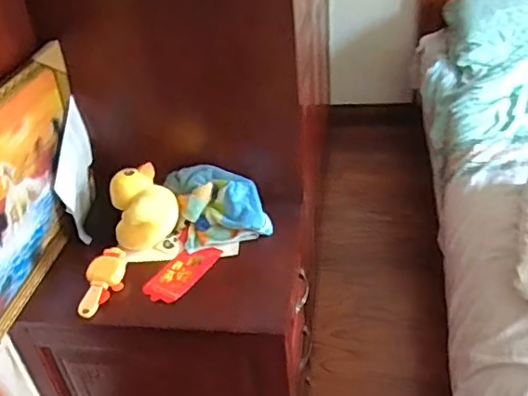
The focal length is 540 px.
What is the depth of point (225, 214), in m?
1.18
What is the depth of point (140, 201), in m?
1.12
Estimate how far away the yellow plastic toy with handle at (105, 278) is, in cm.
110.9
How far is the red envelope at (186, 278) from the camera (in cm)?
113.5
